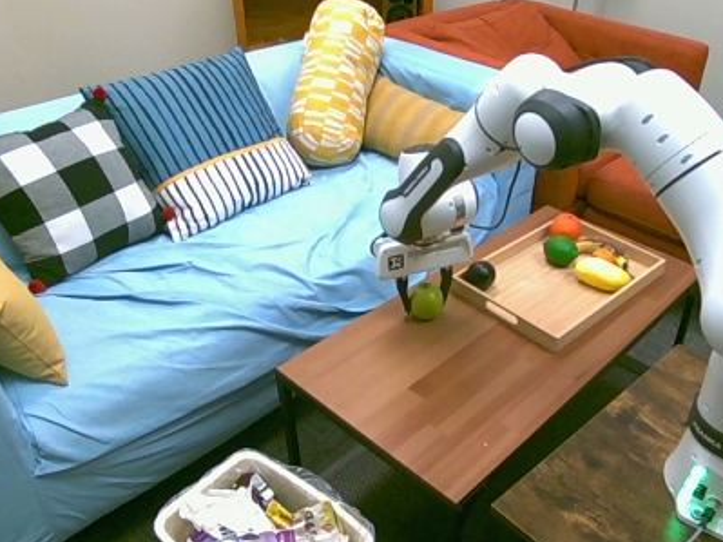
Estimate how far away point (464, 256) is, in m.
1.44
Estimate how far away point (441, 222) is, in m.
1.23
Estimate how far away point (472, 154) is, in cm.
107.3
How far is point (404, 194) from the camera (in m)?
1.18
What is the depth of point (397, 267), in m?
1.40
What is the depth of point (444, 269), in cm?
144.7
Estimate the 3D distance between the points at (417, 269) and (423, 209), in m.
0.27
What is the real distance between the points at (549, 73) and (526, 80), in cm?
3.2
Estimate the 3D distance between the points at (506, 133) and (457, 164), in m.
0.09
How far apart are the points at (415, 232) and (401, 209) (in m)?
0.05
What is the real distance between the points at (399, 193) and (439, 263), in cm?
26.6
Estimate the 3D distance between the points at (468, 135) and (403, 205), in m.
0.18
